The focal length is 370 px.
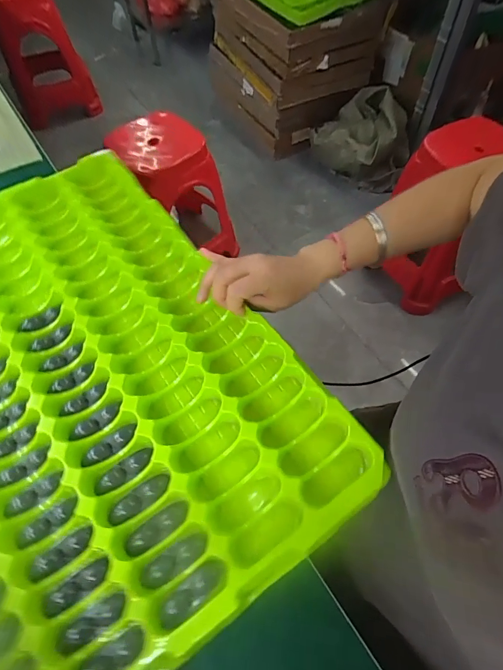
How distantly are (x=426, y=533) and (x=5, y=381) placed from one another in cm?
42.6

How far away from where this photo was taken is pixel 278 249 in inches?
62.28

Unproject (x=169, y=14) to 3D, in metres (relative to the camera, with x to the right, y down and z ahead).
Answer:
(-0.455, -1.799, 2.356)

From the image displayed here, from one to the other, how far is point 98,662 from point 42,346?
12.25 inches

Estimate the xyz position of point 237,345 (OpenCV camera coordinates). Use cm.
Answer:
(-1.4, 1.6, 40.1)

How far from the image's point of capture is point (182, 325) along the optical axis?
41.8 centimetres

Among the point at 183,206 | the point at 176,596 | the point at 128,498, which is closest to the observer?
the point at 176,596

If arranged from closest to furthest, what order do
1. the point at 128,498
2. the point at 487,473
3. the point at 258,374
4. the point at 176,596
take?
the point at 487,473 → the point at 176,596 → the point at 128,498 → the point at 258,374

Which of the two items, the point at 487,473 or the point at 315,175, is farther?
the point at 315,175

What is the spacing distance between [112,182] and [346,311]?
0.951 m

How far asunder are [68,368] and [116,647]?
0.867ft

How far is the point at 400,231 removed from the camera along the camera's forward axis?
42.6 centimetres

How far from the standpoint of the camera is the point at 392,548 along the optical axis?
342 millimetres

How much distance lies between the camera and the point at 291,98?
159.0cm

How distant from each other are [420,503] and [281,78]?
5.539ft

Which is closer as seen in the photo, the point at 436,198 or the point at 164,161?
the point at 436,198

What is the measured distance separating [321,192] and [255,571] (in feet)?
5.248

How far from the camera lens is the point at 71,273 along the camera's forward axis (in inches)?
18.75

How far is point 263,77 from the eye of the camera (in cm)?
160.6

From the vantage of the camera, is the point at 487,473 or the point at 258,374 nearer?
the point at 487,473

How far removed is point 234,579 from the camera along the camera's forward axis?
27.2cm

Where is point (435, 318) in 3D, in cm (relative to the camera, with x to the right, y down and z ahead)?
(67.2, -5.0, 133.9)

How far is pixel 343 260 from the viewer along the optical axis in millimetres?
420
